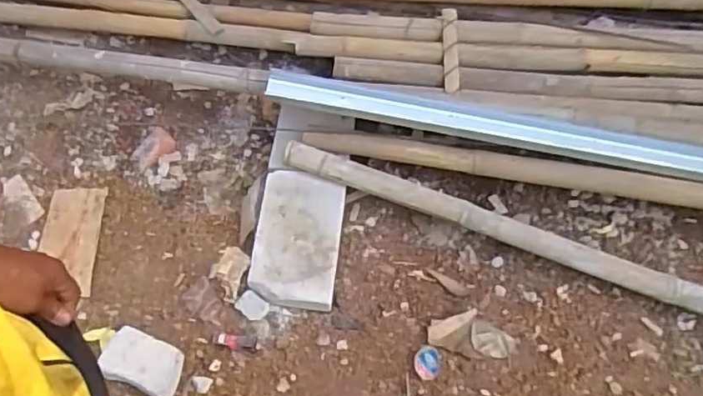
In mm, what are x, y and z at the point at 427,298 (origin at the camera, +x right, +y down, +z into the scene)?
(174, 232, 1399)

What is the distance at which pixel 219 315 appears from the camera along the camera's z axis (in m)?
1.352

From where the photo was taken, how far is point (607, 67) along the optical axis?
1.464m

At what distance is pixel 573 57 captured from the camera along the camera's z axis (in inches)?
57.86

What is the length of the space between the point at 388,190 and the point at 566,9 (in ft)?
2.155

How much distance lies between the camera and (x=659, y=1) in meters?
1.475

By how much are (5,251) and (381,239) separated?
101.0cm

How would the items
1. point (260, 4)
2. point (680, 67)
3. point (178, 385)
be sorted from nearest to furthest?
point (178, 385) < point (680, 67) < point (260, 4)

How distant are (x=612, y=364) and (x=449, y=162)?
569 mm

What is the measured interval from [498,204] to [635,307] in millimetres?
378

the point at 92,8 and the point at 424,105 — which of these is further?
the point at 92,8

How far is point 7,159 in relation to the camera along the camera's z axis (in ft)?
4.912

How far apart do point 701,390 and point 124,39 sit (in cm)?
169.0

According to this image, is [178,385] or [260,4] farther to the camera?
[260,4]

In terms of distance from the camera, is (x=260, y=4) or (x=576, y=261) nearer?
(x=576, y=261)

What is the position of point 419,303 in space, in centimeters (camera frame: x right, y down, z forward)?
(15.6, 24.5, 139.1)

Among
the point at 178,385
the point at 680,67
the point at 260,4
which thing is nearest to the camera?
the point at 178,385

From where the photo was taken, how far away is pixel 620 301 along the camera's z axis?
1.408m

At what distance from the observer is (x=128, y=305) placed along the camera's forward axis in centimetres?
135.9

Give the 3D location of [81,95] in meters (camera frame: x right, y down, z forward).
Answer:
(-0.747, -0.284, 1.587)

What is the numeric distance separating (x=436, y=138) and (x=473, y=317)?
16.35 inches

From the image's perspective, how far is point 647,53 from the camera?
1463 millimetres

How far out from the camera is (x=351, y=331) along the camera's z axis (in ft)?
4.486
